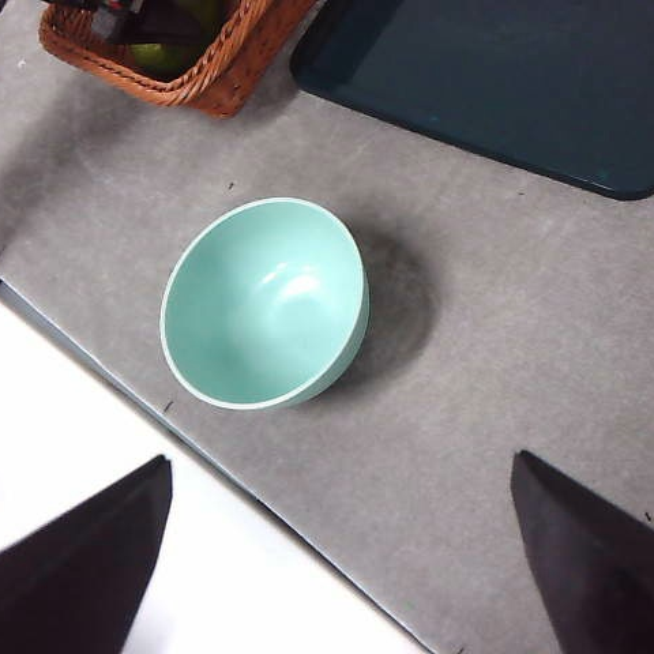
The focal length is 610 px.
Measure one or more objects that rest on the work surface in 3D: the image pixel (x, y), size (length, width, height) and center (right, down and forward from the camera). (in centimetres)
- mint green bowl: [267, 305], [12.1, 11.2, 5.7], [-2.7, -0.6, 34.9] cm

